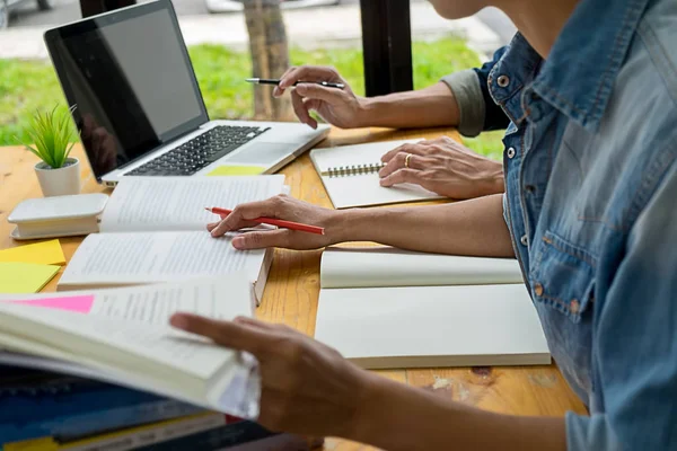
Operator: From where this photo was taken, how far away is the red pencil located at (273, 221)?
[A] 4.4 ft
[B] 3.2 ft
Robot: A
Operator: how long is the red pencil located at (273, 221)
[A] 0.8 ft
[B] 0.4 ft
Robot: B
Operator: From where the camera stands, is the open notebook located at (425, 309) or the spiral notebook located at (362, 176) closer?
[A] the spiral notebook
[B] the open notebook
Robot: B
